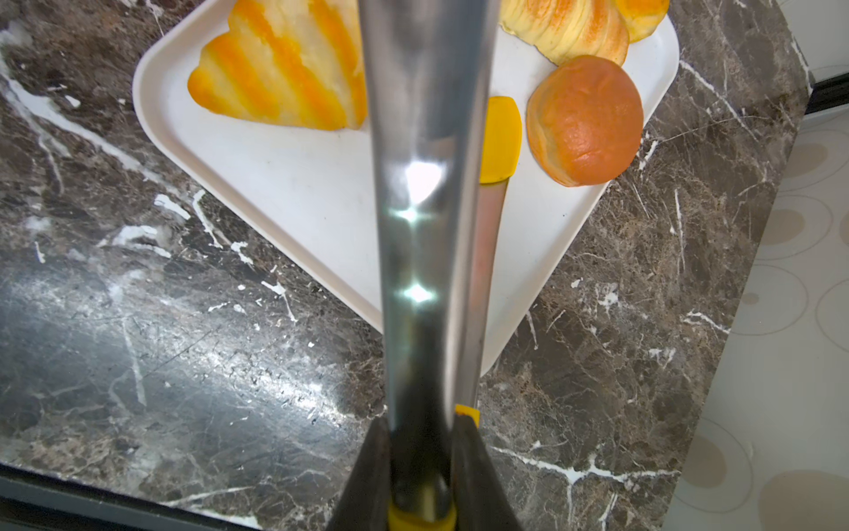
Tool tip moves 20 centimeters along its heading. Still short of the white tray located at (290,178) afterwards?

no

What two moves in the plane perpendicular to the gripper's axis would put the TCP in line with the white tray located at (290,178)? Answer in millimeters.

left 84 millimeters, up 50 millimeters

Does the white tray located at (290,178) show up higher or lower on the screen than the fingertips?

higher

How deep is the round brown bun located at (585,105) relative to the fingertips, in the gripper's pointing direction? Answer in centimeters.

18 centimeters

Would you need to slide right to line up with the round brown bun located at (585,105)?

yes

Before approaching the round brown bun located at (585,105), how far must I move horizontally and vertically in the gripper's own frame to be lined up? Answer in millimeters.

right 116 millimeters, up 87 millimeters

